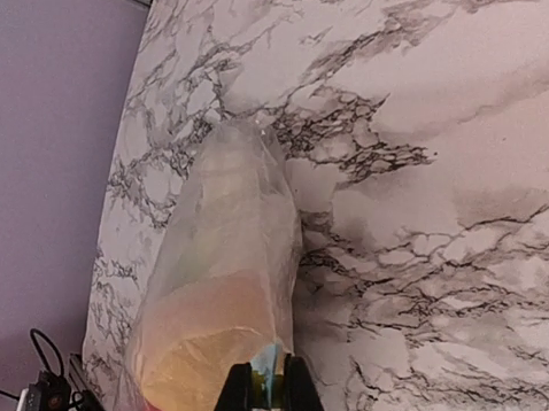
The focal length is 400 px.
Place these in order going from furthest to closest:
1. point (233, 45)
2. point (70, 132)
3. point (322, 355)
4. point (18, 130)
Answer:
1. point (70, 132)
2. point (18, 130)
3. point (233, 45)
4. point (322, 355)

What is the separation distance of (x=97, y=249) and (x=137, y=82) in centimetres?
28.9

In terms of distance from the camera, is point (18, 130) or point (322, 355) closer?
point (322, 355)

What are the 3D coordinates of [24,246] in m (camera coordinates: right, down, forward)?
(-0.433, 0.078, 0.594)

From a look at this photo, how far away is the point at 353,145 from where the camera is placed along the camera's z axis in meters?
0.27

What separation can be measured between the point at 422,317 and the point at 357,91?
159mm

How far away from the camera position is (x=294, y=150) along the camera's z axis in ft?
1.01

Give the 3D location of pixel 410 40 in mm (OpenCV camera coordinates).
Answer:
(93, -110, 241)

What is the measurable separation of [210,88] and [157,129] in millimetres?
124

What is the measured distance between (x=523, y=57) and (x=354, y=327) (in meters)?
0.19

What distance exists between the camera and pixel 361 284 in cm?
24.6

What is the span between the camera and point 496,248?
0.19 meters

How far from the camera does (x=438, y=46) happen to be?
225 millimetres

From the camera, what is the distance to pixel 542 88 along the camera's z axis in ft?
0.57

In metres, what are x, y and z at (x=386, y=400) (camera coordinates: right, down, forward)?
(0.069, 0.119, 0.216)

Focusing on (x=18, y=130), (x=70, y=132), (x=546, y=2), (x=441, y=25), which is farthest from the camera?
(x=70, y=132)

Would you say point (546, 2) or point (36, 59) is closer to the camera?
point (546, 2)

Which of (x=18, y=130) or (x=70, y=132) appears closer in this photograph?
(x=18, y=130)

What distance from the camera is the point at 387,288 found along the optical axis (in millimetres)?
232

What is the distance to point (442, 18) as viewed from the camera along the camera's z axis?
0.22 m

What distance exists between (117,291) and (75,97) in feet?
1.21

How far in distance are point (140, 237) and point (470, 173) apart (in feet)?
1.34

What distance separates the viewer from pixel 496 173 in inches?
7.53
